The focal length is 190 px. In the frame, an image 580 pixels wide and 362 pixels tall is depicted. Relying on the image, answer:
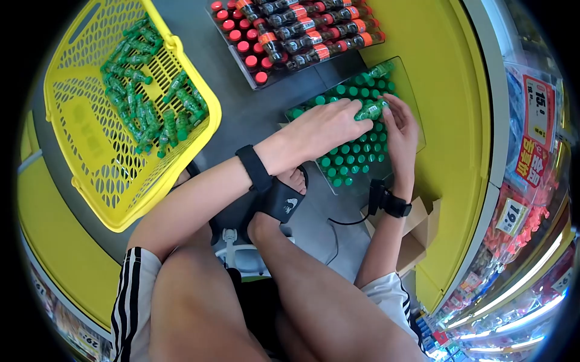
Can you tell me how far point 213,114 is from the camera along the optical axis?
181 mm

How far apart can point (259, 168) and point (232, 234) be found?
35.3 cm

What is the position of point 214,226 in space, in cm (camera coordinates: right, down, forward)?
(-25.6, 11.3, 50.3)

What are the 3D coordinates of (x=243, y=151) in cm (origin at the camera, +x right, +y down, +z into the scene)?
(-7.5, -4.9, 23.3)

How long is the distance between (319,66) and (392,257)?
483mm

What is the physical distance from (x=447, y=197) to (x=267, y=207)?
0.544 m

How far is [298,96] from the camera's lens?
0.445 metres

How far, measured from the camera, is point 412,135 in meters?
0.277

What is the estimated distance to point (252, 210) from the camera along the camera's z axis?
0.510 metres

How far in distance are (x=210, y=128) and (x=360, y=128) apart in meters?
0.197

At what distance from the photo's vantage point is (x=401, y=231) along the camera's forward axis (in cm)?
31.4

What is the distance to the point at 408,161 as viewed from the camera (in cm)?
28.5

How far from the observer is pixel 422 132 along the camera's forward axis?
383mm

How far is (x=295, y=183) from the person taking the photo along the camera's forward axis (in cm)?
48.9

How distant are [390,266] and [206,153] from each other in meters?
0.509

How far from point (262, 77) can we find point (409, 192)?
34.2 cm

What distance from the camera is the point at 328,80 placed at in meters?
0.428

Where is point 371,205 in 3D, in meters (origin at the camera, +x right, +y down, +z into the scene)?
(0.146, 0.034, 0.359)
